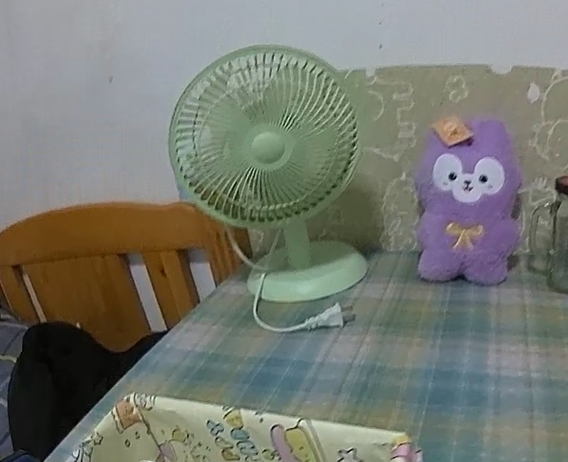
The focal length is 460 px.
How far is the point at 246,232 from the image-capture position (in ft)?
2.58

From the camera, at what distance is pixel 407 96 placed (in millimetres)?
611

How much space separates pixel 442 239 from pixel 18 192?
0.97 m

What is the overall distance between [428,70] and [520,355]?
0.40 m

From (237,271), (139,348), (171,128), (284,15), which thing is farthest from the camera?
(139,348)

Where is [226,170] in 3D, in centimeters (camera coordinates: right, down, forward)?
(-6.3, -6.8, 50.3)

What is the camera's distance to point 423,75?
0.59 m

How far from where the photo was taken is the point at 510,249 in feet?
1.74

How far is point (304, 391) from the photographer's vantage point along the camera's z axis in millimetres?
407

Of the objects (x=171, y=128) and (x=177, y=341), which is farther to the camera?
(x=177, y=341)

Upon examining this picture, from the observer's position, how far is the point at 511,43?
0.53m

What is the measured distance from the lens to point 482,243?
52.6 centimetres

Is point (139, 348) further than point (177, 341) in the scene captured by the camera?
Yes

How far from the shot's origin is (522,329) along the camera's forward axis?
43.7cm

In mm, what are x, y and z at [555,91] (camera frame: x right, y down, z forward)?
(350, -210, 522)

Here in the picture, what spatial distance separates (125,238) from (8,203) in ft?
1.44

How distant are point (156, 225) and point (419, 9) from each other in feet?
1.87
